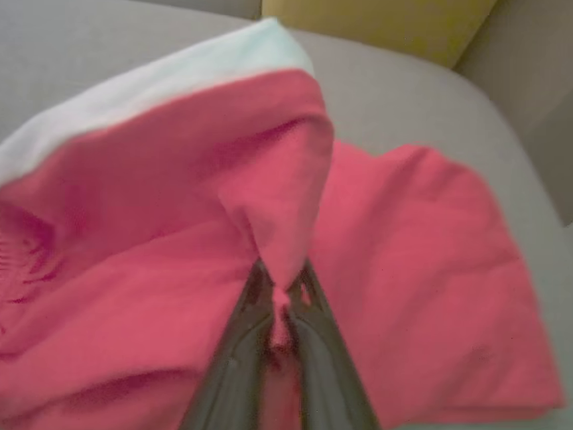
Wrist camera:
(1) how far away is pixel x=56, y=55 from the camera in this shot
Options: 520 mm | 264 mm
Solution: 264 mm
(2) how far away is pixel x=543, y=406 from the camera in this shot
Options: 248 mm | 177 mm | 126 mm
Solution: 177 mm
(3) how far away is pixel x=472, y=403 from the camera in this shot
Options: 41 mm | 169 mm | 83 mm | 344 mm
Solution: 169 mm
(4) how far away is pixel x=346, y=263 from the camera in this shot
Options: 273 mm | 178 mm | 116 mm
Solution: 178 mm
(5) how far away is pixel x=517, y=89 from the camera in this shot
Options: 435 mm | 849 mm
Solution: 435 mm
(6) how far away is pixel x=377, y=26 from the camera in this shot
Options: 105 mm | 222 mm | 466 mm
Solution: 466 mm
